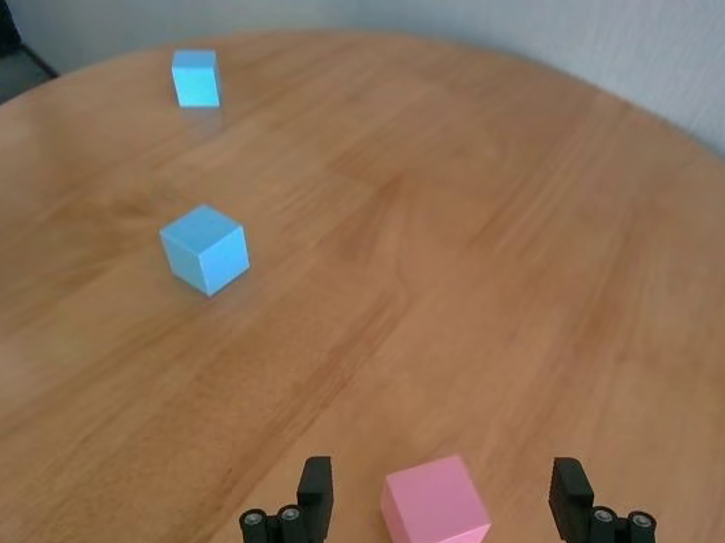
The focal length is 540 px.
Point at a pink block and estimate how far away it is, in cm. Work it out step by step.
Pixel: (437, 513)
Edge pixels: (387, 530), (480, 496)
Span in pixels = sqrt((480 - 387)**2 + (530 - 496)**2) = 99 px
Real span ~ 3.9 cm
Distance from the camera = focal length * real span / span in pixels = 540 * 3.9 / 99 = 21.3 cm
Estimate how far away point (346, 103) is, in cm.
44.7
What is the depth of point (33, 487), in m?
0.217
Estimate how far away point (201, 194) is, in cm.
35.0
